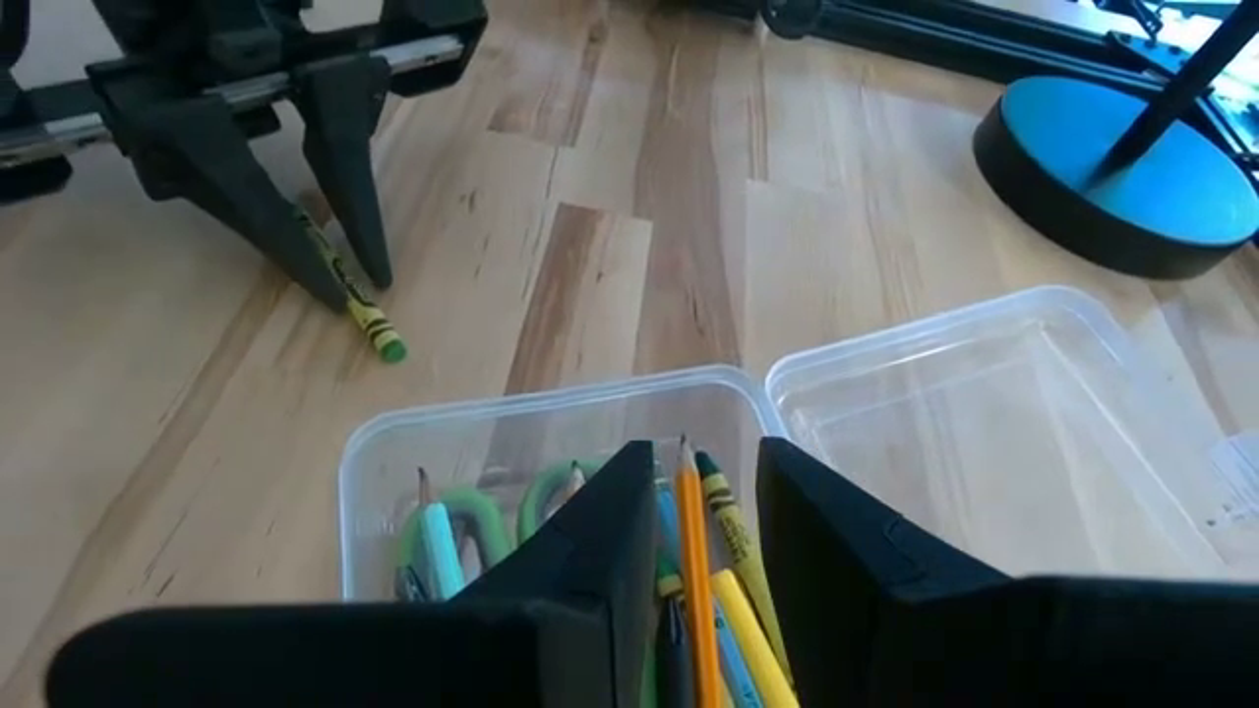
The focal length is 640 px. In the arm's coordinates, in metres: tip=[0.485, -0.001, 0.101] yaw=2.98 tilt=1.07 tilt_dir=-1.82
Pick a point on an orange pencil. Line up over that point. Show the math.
Orange pencil: pixel (687, 531)
Going straight down, the gripper lands at: (619, 638)
Error right in the image ≈ 0.016 m
Error up in the image ≈ 0.024 m
Image right, in the arm's axes = (cos(yaw), sin(yaw)) = (cos(2.98), sin(2.98)) = (-0.987, 0.161)
Image up, in the arm's axes = (-sin(yaw), cos(yaw)) = (-0.161, -0.987)
Move = error right × image right + error up × image up = 0.016 × (-0.987, 0.161) + 0.024 × (-0.161, -0.987) = (-0.020, -0.021) m
Target = tip + move = (0.485, -0.001) + (-0.020, -0.021) = (0.465, -0.022) m
Length of the move = √((-0.020)² + (-0.021)²) = 0.029 m
Lined up already (within 0.02 m)? 0.029 ≥ 0.02, so no
